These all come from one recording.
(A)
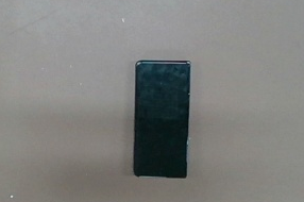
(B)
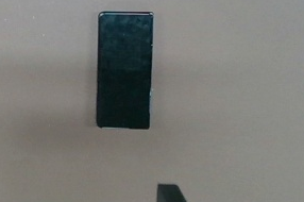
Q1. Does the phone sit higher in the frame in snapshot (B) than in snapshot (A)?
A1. Yes

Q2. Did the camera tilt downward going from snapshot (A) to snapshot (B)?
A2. Yes

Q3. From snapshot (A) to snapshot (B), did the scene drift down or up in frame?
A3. Up

